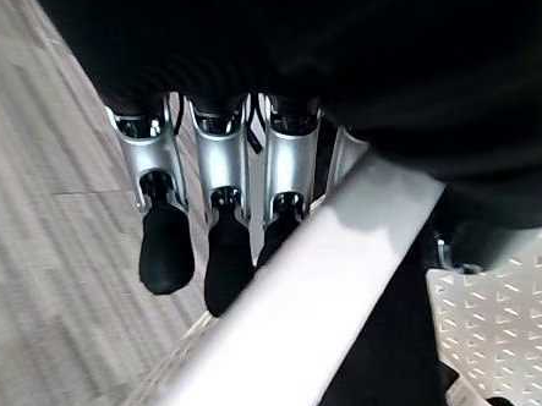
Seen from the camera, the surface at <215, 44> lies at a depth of 2.7 inches.
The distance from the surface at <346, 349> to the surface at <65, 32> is 2.9 inches.
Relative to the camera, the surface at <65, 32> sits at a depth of 2.8 inches.
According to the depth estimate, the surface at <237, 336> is 2.2 inches from the camera.
